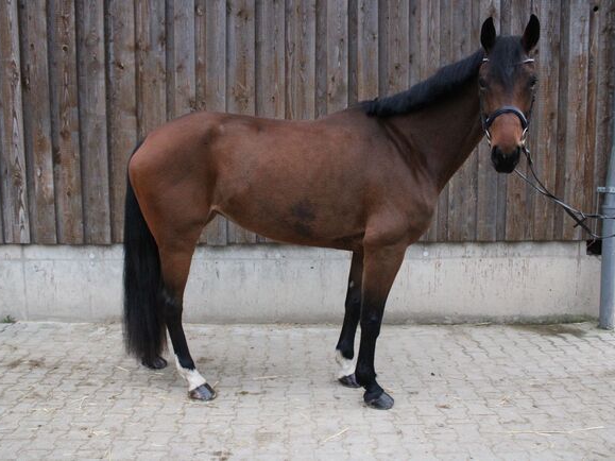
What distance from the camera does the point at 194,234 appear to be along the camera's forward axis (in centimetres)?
373

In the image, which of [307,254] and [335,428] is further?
[307,254]

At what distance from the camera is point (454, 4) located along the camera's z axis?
5.04 metres

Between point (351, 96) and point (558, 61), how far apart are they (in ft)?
6.06

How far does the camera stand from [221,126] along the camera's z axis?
12.3ft

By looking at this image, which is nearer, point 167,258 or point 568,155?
point 167,258

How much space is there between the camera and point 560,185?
206 inches

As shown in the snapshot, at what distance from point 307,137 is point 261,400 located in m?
1.71

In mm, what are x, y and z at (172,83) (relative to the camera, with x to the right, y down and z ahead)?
(-1174, -1279, 4980)

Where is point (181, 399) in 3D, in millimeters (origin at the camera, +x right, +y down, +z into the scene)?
(-807, 1081, 3654)

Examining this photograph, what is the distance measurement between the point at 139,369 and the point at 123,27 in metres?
2.87

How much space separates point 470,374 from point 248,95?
9.54 feet

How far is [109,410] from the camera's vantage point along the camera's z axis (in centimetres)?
346

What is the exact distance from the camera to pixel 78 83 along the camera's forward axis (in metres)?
4.95

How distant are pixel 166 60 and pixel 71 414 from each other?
3017 millimetres

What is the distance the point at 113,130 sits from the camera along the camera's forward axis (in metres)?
5.00

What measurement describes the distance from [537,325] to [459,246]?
1023 mm

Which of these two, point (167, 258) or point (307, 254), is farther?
point (307, 254)

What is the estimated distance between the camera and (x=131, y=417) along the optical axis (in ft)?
11.0

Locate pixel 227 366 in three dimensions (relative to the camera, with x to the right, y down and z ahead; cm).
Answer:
(-59, 101, 425)

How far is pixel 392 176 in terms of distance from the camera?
361 cm
